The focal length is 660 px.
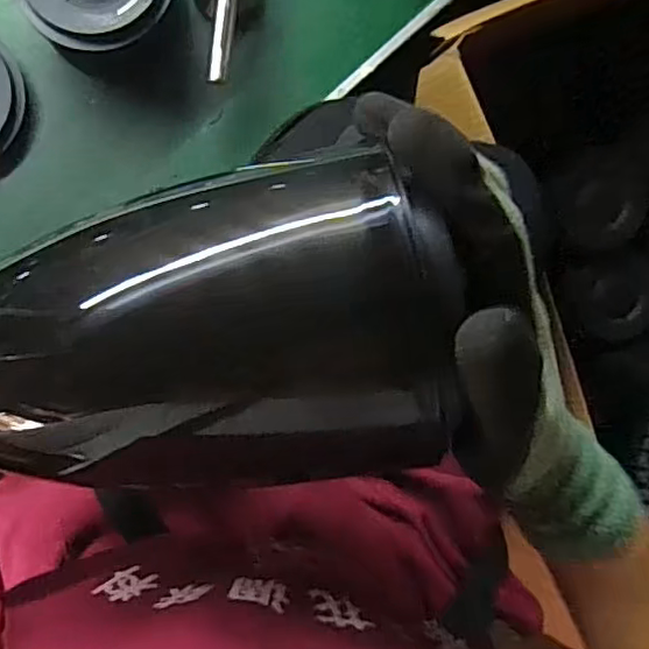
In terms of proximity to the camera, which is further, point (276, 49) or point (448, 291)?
point (276, 49)

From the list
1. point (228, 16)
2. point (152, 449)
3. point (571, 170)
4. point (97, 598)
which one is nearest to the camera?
point (97, 598)

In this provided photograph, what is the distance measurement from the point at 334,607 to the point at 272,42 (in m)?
0.461

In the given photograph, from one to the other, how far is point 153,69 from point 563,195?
1.673ft

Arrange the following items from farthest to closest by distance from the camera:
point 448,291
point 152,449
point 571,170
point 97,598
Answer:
point 571,170 → point 152,449 → point 97,598 → point 448,291

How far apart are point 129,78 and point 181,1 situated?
0.259 ft

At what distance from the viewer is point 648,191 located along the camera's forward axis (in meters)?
0.860

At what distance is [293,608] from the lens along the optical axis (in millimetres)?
300

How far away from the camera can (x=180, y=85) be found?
0.556 metres

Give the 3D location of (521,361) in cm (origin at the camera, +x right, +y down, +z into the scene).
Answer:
(5.9, 1.1, 21.6)

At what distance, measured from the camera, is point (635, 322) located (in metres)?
0.857

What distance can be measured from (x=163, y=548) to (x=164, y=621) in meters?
0.103

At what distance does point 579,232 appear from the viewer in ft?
2.752

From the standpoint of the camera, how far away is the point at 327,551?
0.409 metres

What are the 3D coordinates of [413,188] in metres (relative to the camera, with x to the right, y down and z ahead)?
(0.028, -0.045, 0.220)

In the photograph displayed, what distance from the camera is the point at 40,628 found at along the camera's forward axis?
29.5 centimetres

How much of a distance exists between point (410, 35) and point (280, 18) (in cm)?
11.9

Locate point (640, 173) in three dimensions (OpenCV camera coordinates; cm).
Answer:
(37.5, -18.6, 85.3)

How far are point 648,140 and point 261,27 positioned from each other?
521 mm

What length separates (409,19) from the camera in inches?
23.62

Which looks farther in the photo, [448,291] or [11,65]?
[11,65]

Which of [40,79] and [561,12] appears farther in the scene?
[561,12]

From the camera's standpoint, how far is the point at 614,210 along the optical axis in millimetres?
851
